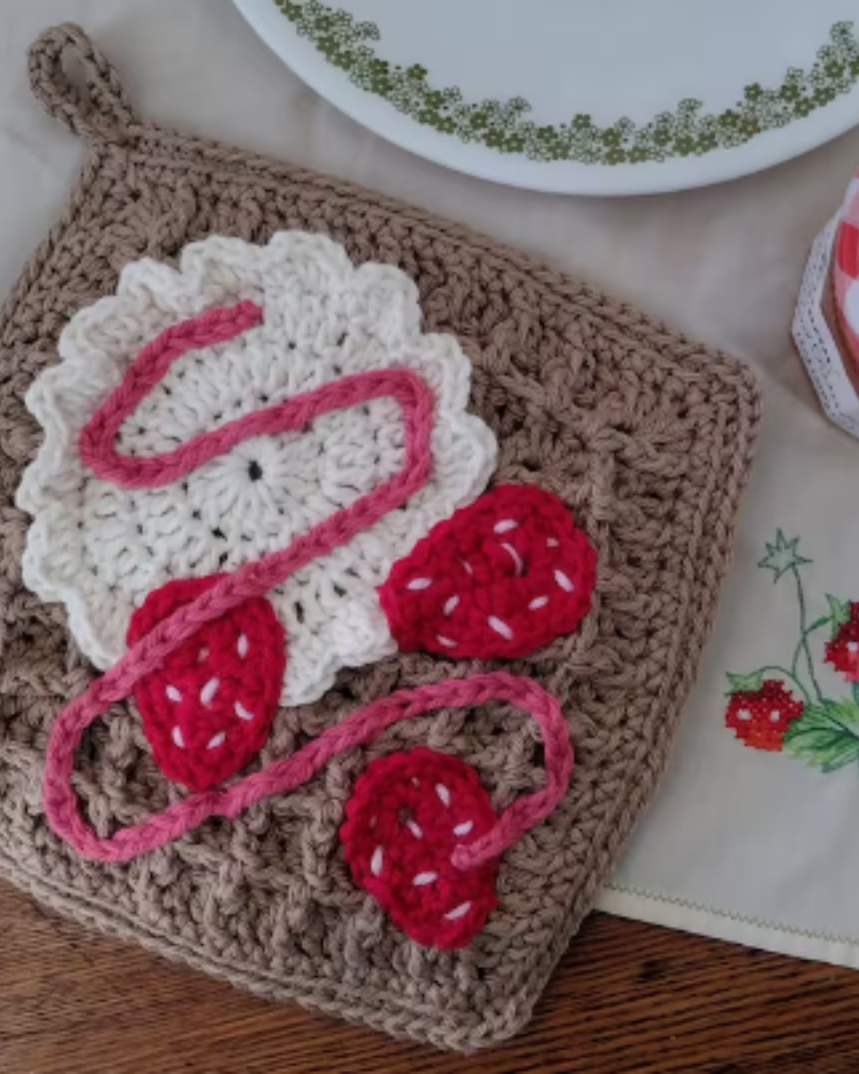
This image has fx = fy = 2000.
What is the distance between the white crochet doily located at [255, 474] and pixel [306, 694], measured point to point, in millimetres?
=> about 69 millimetres
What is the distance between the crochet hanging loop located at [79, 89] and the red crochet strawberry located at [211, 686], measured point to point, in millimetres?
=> about 207 millimetres
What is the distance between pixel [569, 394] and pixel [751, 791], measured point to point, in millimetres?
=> about 138 millimetres
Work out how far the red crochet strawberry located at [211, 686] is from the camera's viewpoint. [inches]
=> about 23.1 inches
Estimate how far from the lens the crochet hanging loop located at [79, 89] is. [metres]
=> about 0.653 metres
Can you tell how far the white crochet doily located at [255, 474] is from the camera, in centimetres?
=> about 60.7 centimetres
